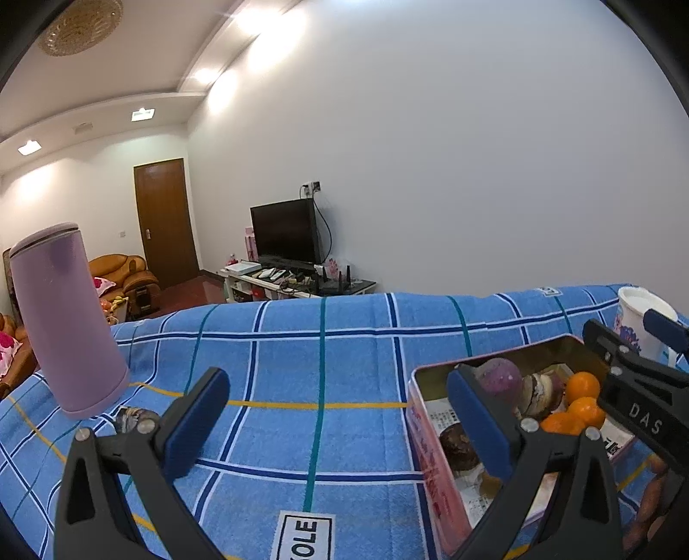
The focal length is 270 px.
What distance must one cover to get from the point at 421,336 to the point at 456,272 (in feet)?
3.546

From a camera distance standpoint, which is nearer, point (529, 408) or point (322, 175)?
point (529, 408)

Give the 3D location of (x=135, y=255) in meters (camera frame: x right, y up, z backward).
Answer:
(-2.975, 0.578, -3.010)

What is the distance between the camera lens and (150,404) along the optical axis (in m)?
0.223

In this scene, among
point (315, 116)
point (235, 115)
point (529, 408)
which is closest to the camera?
point (529, 408)

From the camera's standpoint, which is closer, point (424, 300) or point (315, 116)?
point (424, 300)

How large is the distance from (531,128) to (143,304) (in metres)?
3.692

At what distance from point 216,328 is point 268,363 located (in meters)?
0.086

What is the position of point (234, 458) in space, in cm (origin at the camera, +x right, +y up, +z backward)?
(-8.5, -13.5, -17.5)

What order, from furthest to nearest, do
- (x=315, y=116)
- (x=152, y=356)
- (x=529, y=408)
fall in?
1. (x=315, y=116)
2. (x=152, y=356)
3. (x=529, y=408)

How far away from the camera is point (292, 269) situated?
1.886m

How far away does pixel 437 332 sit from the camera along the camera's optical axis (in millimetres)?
266

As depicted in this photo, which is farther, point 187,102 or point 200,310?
point 187,102

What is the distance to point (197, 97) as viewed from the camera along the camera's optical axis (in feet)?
8.250

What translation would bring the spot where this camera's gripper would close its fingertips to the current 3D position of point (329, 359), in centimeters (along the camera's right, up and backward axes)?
(-0.8, -3.2, -13.6)

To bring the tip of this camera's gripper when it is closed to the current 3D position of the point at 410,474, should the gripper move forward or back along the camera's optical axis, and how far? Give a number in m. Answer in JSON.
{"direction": "forward", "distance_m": 0.023}

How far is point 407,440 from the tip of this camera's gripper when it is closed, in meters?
0.115

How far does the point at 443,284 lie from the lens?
128.5cm

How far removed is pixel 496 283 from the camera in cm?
107.1

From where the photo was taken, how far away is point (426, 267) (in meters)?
1.325

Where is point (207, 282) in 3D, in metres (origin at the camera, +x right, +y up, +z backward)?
(-1.979, 0.185, -3.671)

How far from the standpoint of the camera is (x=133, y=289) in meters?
2.426

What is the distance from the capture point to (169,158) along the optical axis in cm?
322.4

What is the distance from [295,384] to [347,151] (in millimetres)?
1513

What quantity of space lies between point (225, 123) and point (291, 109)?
4.170ft

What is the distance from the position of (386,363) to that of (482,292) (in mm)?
1099

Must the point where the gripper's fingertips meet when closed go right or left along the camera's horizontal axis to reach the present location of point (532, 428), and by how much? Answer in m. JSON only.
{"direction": "right", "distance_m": 0.062}
